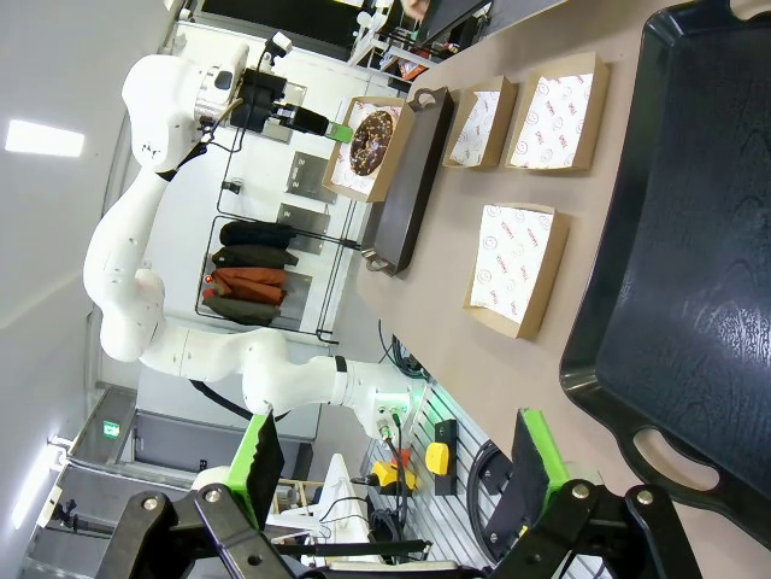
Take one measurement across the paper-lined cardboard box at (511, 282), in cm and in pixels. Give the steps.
Actual size ≈ 15.2 cm
Edge pixels: (498, 331), (532, 204)
Apparent size = √((532 − 498)² + (331 − 204)²) = 131 px
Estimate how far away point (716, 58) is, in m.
0.259
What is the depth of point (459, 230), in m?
0.675
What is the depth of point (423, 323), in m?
0.732
